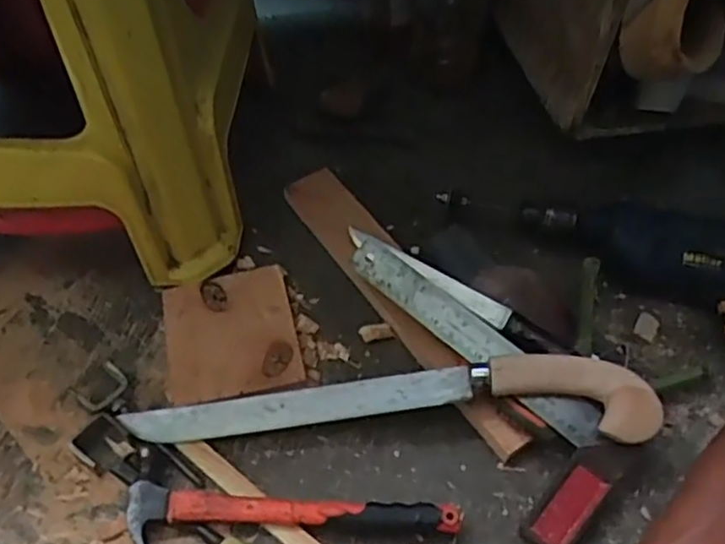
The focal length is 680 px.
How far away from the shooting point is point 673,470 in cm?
59.9

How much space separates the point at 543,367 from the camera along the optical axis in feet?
1.851

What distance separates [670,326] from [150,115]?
53.5 cm

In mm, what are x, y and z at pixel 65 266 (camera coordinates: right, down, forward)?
(-305, -6, 696)

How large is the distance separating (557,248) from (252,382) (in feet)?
1.150

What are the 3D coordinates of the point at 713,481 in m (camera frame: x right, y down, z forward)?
(0.189, 0.113, 0.363)

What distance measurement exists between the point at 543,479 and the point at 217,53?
1.574 feet

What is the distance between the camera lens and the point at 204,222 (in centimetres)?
65.2

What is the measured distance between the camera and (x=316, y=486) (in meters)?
0.577

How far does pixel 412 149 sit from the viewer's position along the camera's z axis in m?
0.802

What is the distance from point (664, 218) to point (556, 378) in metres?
0.232

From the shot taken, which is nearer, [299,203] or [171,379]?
[171,379]

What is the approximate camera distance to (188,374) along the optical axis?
1.996ft

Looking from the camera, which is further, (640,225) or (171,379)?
(640,225)

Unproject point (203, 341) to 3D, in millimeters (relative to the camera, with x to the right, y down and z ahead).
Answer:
(-146, 64, 622)

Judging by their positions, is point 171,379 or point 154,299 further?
point 154,299

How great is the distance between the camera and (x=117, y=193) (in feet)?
1.897

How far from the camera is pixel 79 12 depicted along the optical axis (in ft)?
1.545

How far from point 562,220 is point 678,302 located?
0.144 meters

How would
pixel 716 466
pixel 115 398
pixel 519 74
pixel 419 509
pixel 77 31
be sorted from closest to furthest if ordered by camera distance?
pixel 716 466 < pixel 77 31 < pixel 419 509 < pixel 115 398 < pixel 519 74

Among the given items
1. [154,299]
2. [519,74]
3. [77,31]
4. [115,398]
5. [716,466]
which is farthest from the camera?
[519,74]

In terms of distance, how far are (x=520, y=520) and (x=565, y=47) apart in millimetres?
467

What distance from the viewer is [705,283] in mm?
671
